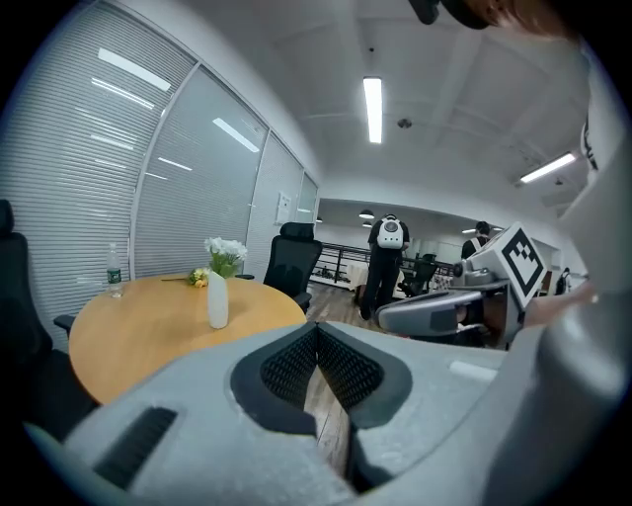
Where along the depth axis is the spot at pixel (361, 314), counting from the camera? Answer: around 2.09 metres
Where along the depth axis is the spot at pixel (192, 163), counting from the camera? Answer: around 0.83 metres
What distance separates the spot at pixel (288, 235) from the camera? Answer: around 1.36 metres
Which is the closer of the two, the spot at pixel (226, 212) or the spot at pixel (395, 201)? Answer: the spot at pixel (226, 212)
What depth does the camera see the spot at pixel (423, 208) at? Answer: around 2.87 metres
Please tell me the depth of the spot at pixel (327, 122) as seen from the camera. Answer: around 2.45 metres
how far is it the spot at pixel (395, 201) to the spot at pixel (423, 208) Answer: around 0.66 metres
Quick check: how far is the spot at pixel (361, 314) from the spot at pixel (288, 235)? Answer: around 1.62 metres
